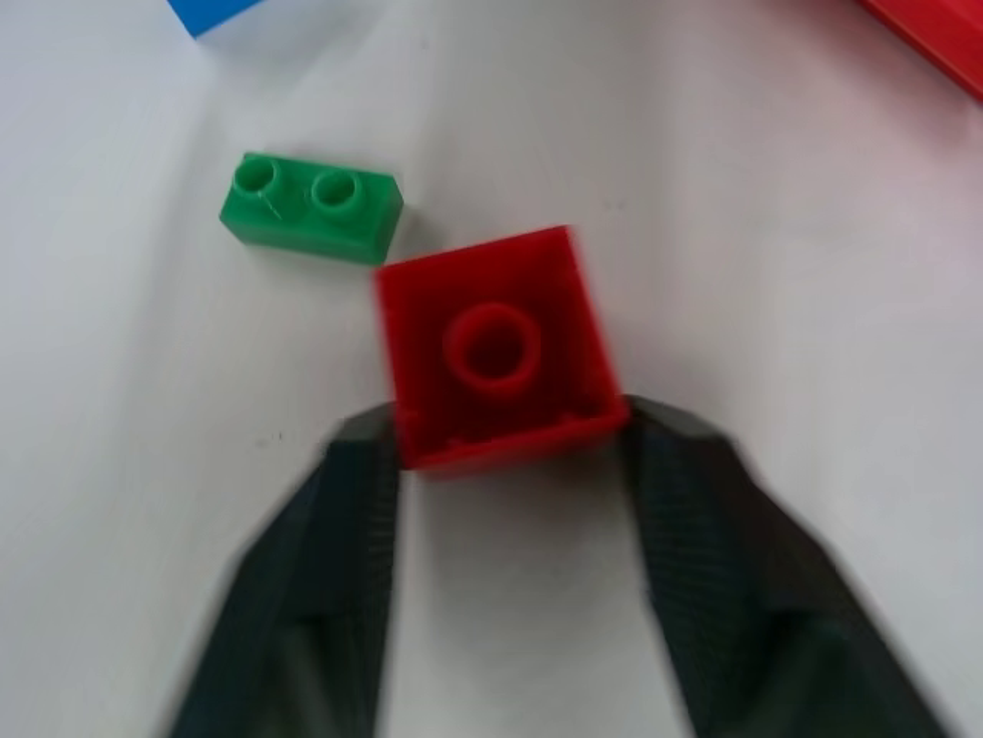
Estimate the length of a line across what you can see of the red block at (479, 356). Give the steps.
Actual size: about 3.3 cm
Edges: (393, 376), (596, 330)
Apparent size = sqrt((596 - 393)^2 + (376 - 330)^2) = 208 px
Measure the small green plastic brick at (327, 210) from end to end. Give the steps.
Actual size: about 3.6 cm
Edges: (229, 193), (396, 222)
Apparent size = sqrt((396 - 229)^2 + (222 - 193)^2) = 169 px
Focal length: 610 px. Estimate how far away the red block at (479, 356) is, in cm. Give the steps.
Depth = focal length * actual size / apparent size = 610 * 3.3 / 208 = 9.7 cm
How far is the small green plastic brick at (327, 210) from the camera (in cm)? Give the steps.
Depth = focal length * actual size / apparent size = 610 * 3.6 / 169 = 13.0 cm
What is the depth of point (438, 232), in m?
0.128
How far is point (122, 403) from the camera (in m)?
0.127
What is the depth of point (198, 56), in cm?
15.4
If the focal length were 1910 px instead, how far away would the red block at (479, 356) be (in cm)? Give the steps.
Depth = focal length * actual size / apparent size = 1910 * 3.3 / 208 = 30.3 cm
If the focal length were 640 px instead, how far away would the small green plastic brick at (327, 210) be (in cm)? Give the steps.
Depth = focal length * actual size / apparent size = 640 * 3.6 / 169 = 13.6 cm
